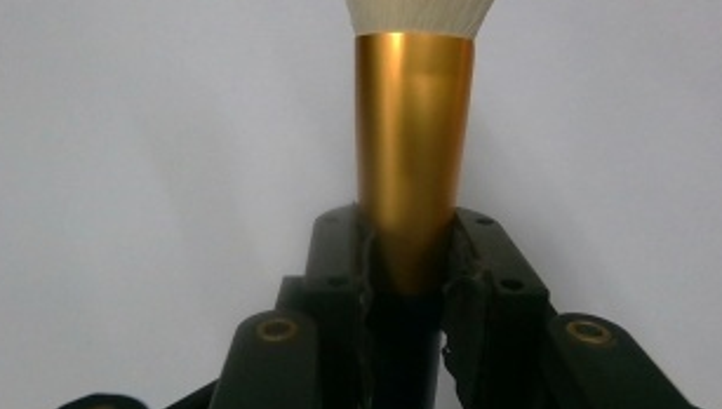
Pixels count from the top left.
Q1. I want to know how far the point at x=57, y=191 is from the camera. Round it. Spell it out.
A1. Nineteen centimetres.

Q2. Give me the depth of the point at x=720, y=297. Round it. Spell it out.
A2. Nineteen centimetres.

Q3. If you stretched a string from the point at x=36, y=217 straight to the point at x=165, y=132, how long would it be? Round it. Spell it out.
A3. Six centimetres.

Q4. how far away is the point at x=36, y=217 from the camera in this shot
Round it. Spell it out.
A4. Eighteen centimetres.

Q5. Tell me: the point at x=676, y=55 or the point at x=567, y=208, which is nearer the camera?
A5. The point at x=567, y=208.

Q6. Judging from the image, how far is the point at x=238, y=189 from the point at x=567, y=208? Round it. Spell it out.
A6. Thirteen centimetres.

